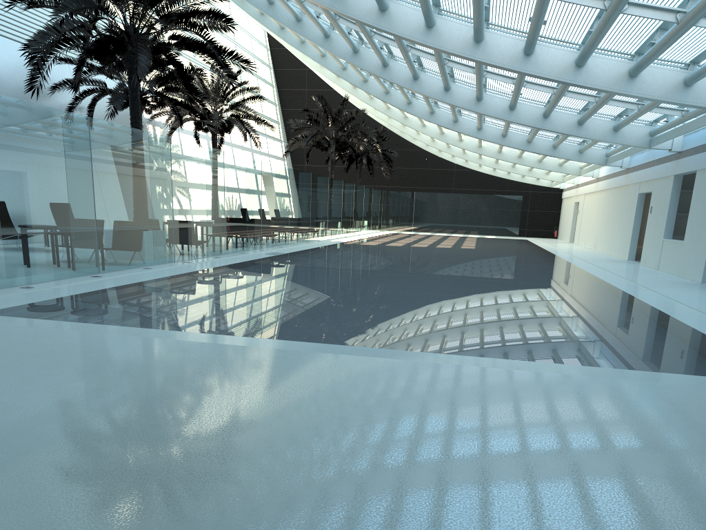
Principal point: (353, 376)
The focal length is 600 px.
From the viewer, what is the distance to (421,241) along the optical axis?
2989 centimetres

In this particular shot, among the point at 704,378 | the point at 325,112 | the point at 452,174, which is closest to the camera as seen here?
the point at 704,378

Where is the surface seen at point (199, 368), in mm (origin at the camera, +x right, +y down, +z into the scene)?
(-1263, -67, 4950)

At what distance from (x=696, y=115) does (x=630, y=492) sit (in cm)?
1319

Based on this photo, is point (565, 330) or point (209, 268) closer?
point (565, 330)

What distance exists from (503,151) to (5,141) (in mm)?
24326

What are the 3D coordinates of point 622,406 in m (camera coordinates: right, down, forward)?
(1.98, 0.22, 4.43)

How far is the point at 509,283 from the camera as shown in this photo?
12590mm

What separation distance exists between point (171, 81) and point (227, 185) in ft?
16.9

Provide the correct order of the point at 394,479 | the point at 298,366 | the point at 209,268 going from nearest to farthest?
1. the point at 394,479
2. the point at 298,366
3. the point at 209,268

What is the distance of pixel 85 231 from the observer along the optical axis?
10404 mm

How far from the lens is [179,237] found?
1371cm

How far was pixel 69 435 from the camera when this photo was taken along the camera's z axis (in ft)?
11.3

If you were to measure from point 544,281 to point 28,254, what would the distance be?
10169mm

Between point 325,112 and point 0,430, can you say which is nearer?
point 0,430

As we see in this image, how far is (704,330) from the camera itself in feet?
26.2

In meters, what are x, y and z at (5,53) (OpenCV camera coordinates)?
(-9.98, -9.29, 17.28)

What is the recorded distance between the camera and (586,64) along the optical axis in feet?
36.0

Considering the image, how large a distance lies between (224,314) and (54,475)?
4.93 metres

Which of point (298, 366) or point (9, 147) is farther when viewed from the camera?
point (9, 147)

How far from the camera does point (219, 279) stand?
37.1 ft

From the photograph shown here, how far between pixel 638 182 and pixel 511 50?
1163 centimetres

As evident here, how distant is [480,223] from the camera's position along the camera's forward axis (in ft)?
132
